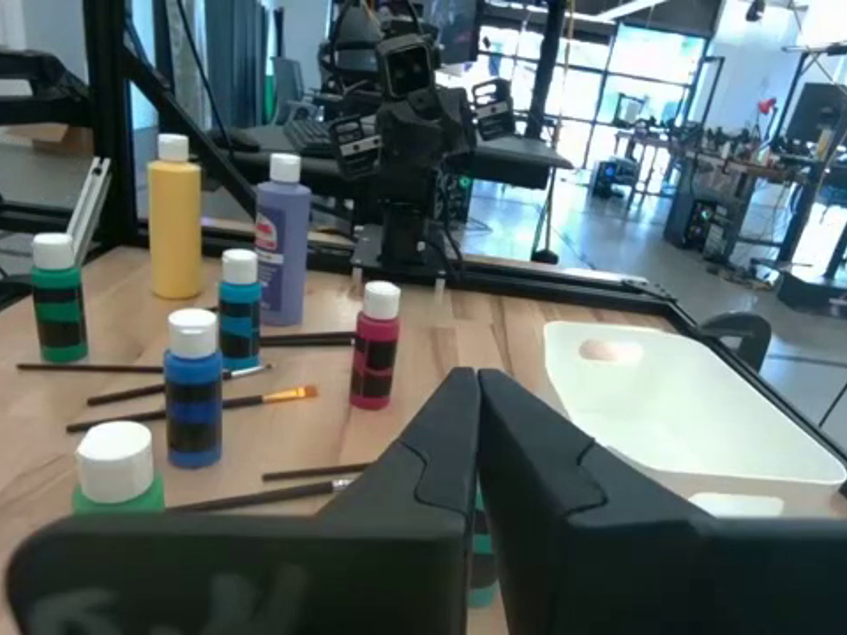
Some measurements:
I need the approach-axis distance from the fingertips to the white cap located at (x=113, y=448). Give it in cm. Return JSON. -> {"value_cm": 10.1}
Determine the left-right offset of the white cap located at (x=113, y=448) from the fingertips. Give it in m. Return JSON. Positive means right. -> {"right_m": -0.139}
